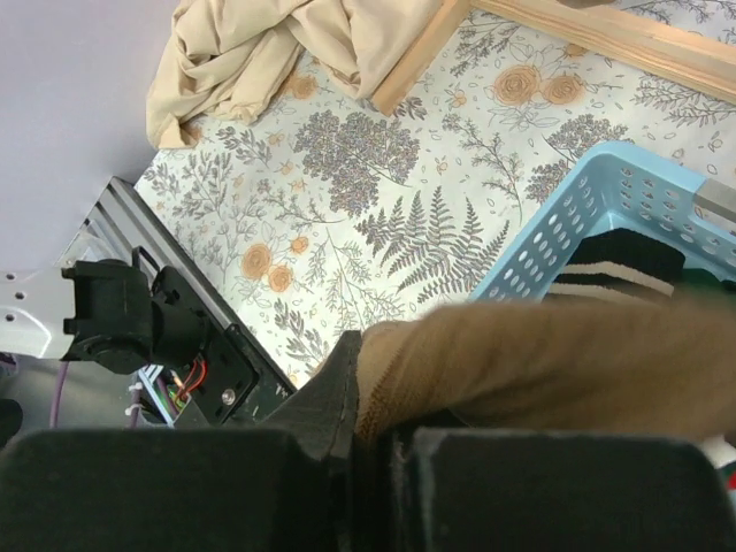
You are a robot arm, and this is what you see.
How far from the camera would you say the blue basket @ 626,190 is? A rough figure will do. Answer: 321mm
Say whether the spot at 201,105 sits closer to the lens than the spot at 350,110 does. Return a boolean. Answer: false
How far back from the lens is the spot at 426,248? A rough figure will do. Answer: 433mm
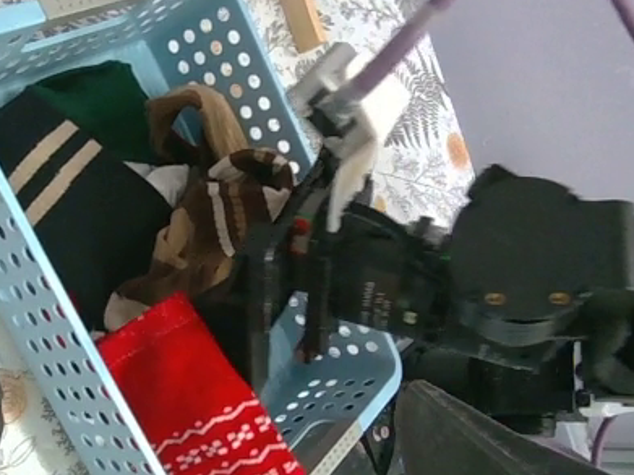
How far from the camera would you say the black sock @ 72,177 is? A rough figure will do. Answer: 347mm
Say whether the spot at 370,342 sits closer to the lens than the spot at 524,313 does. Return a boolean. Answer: false
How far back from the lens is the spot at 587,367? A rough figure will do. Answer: 330mm
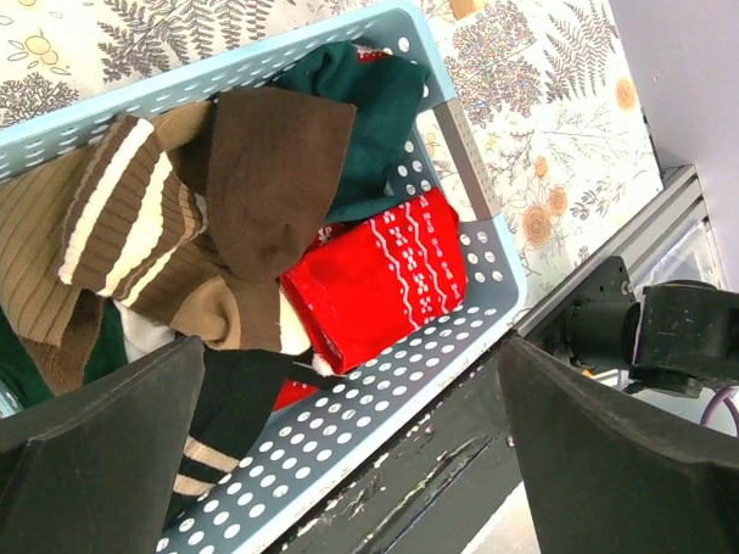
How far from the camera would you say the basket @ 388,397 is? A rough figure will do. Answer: 310mm
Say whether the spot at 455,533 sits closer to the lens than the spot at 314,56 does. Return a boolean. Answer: false
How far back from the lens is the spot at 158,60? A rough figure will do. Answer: 306mm
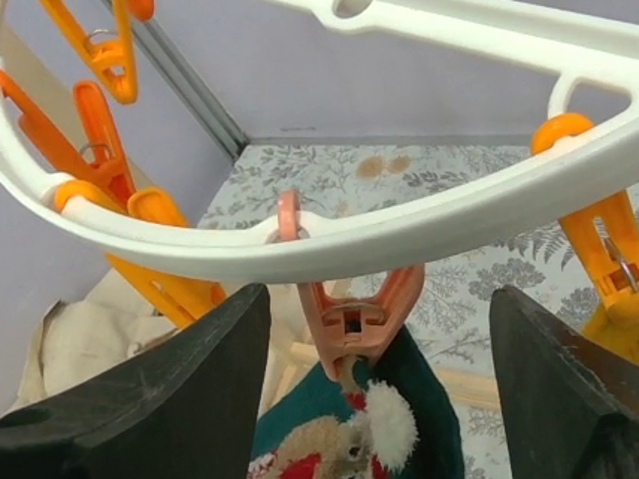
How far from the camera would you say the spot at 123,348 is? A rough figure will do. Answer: 735mm
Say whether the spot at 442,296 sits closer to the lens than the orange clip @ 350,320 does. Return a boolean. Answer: false
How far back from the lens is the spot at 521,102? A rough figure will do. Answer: 703mm
